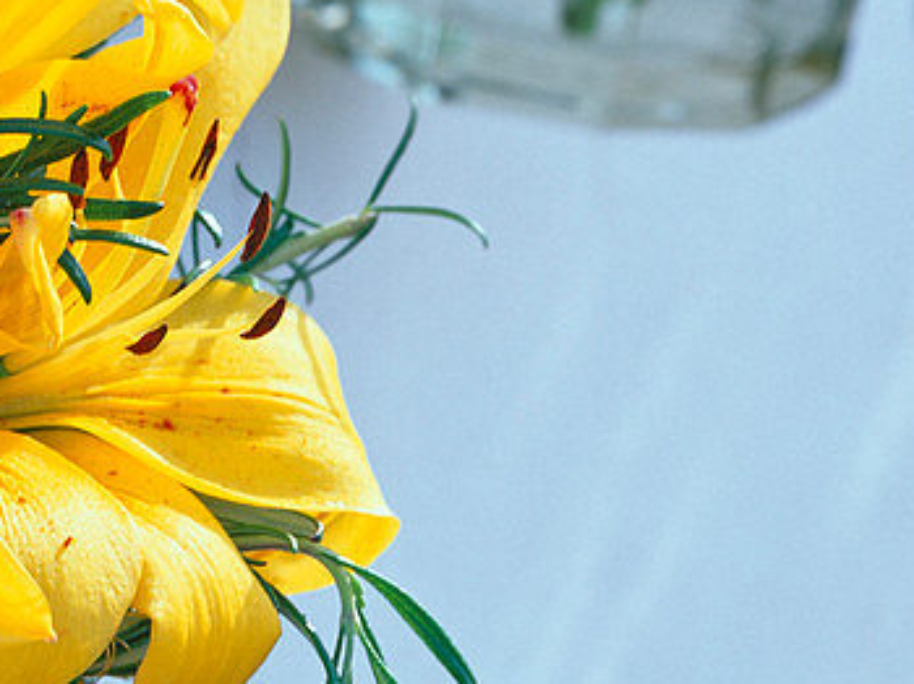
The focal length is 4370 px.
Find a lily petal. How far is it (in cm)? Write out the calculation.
Position in the image: (218, 416)
Opposite edges: (1, 377), (366, 460)
Size in the image = sqrt((366 - 1)^2 + (460 - 377)^2) = 374 px
True size: about 4.7 cm
Distance = focal length * true size / size in the image = 4370 * 4.7 / 374 = 54.9 cm
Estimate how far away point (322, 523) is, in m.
0.555
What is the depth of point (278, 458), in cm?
54.8
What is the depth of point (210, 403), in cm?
55.1
